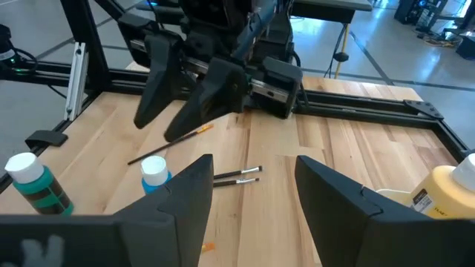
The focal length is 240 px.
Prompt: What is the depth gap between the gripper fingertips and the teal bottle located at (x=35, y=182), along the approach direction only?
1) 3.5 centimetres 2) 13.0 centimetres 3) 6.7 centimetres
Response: 2)

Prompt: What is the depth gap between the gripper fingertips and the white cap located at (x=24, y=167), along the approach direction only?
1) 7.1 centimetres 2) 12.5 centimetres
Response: 2)

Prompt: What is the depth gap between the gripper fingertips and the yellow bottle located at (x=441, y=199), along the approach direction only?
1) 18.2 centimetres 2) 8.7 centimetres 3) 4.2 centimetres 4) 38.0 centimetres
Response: 2)

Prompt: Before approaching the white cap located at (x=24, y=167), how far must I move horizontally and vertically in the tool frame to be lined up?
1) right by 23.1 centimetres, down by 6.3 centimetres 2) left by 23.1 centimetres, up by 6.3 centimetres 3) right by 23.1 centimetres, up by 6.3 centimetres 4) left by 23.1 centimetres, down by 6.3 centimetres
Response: 4)

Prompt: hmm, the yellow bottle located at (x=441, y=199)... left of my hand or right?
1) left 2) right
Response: 2)

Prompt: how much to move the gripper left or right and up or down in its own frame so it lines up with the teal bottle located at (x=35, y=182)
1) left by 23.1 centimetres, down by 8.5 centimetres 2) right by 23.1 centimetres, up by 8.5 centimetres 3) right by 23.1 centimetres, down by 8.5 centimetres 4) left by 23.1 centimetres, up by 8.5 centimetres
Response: 1)

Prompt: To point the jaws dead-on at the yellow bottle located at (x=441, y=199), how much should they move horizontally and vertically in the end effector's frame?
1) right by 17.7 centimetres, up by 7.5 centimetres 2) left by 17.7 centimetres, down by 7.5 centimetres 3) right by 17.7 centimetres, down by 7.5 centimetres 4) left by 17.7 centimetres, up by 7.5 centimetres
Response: 3)

